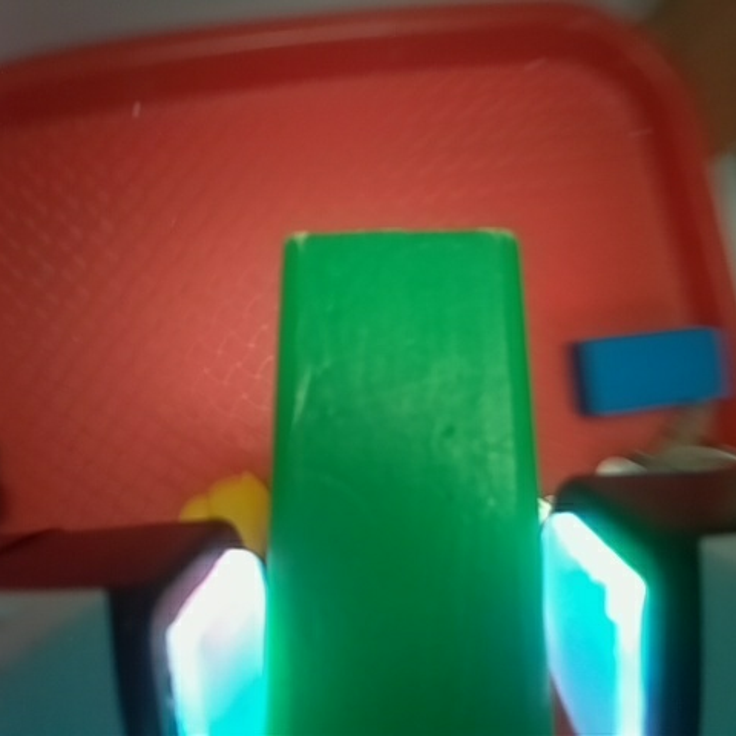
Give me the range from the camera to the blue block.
198 mm
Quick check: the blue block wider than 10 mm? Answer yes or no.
yes
